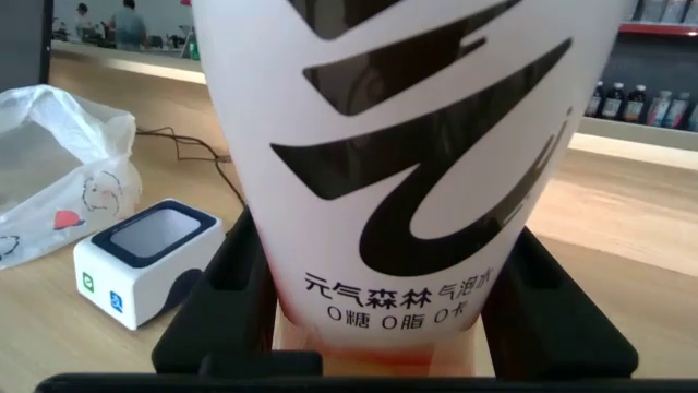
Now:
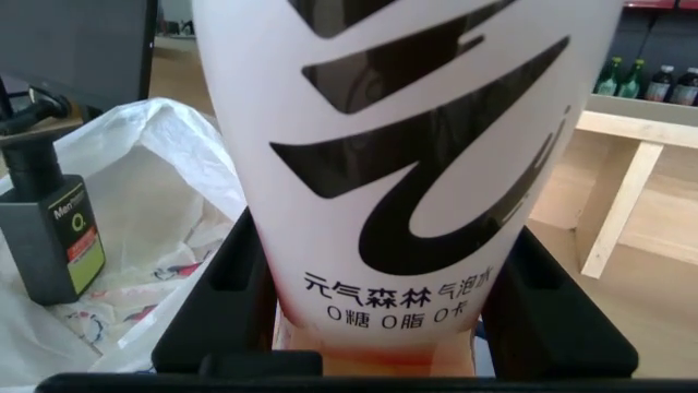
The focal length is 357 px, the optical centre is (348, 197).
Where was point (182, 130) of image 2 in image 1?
[59, 107]
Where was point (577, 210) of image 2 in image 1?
hidden
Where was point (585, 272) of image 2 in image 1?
hidden
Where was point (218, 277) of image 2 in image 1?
on the gripper
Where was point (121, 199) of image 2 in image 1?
[13, 157]
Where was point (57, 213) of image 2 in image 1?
out of view
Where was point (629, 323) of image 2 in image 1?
hidden
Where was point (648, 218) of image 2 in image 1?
hidden
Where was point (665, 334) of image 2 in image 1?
hidden
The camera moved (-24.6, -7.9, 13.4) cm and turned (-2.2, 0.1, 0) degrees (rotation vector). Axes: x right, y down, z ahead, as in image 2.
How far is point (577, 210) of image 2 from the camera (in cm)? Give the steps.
In image 1: hidden, so can't triangulate
Depth ~ 45.0 cm
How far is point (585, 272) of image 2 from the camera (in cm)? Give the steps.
In image 1: hidden, so can't triangulate
Depth ~ 41.6 cm
